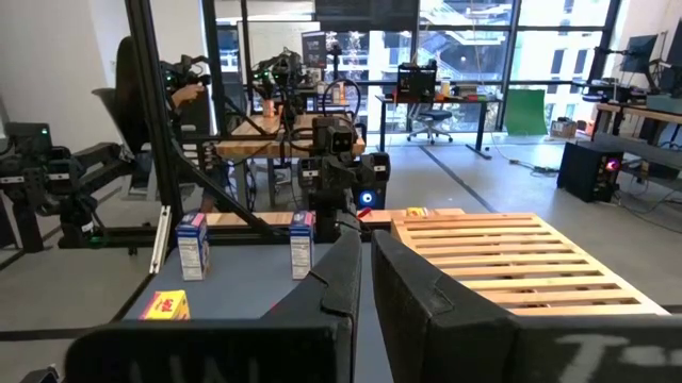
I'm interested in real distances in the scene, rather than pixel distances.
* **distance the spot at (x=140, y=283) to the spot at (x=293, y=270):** 34.7 centimeters.
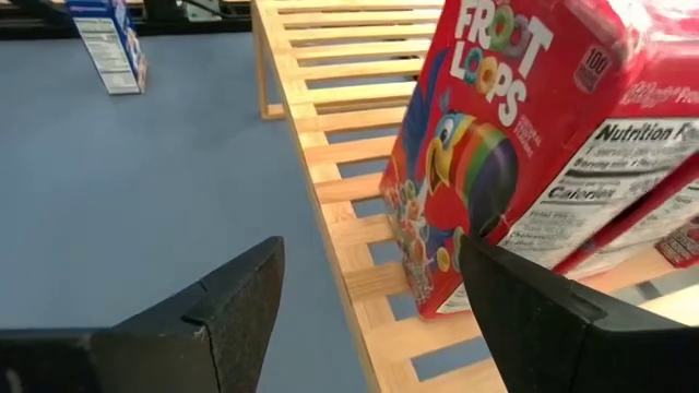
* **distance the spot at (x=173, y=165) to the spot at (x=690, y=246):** 42.5 centimeters.
